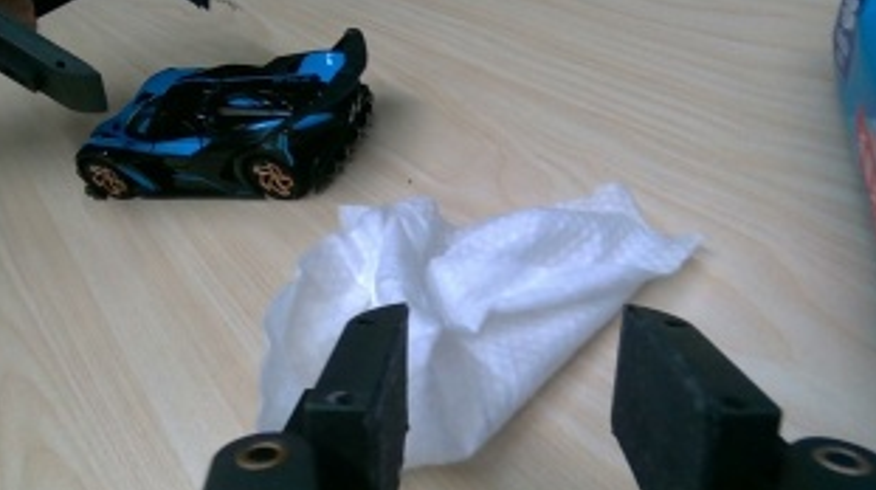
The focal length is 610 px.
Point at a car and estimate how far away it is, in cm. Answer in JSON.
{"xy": [232, 130], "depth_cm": 23.8}
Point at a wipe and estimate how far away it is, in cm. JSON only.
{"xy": [514, 285], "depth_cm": 17.2}
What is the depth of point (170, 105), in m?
0.26
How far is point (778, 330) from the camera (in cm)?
15.4
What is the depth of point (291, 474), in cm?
6.4
